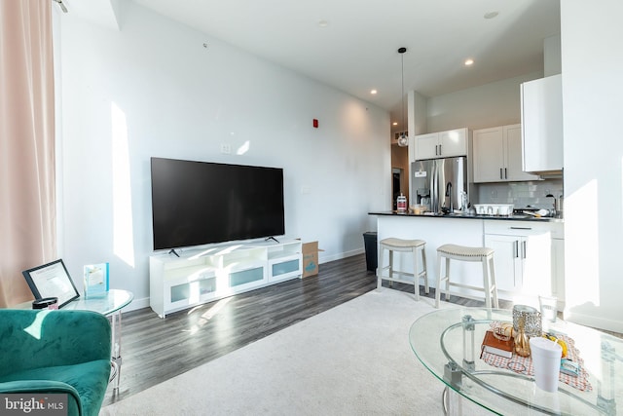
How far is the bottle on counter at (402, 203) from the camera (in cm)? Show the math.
Edge pixels: (401, 193), (401, 212)
Actual size: about 27.4 cm
Size in pixels = 212 - 193 = 19 px
Focal length: about 290 px
Depth = focal length * actual size / size in pixels = 290 * 27.4 / 19 = 418.2 cm
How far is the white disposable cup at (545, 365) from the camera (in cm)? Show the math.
Edge pixels: (545, 338), (545, 391)
Actual size: about 20.1 cm
Size in pixels = 391 - 338 = 53 px
Depth = focal length * actual size / size in pixels = 290 * 20.1 / 53 = 110.0 cm
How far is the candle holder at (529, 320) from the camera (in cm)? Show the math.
Edge pixels: (528, 305), (529, 337)
Actual size: about 14.7 cm
Size in pixels = sqrt((529 - 528)^2 + (337 - 305)^2) = 32 px
Depth = focal length * actual size / size in pixels = 290 * 14.7 / 32 = 133.2 cm
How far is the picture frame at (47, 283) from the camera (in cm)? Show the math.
Edge pixels: (41, 265), (62, 307)
Actual size: about 27.2 cm
Size in pixels = sqrt((62 - 41)^2 + (307 - 265)^2) = 47 px
Depth = focal length * actual size / size in pixels = 290 * 27.2 / 47 = 167.8 cm
